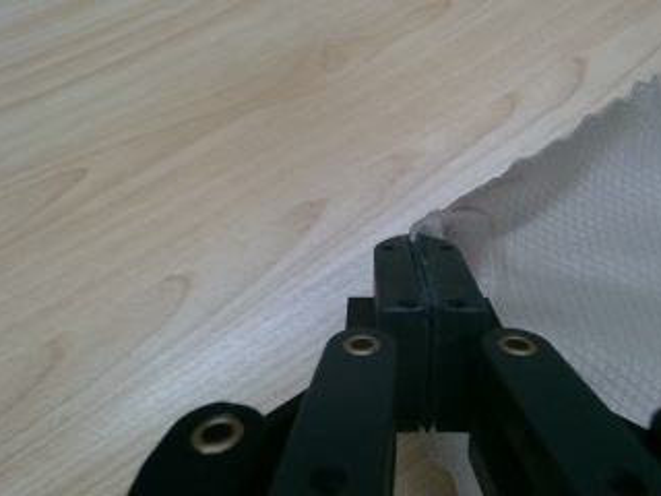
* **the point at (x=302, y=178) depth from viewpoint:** 16.1 cm
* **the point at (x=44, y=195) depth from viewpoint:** 17.4 cm
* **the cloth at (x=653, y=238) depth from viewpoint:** 11.8 cm
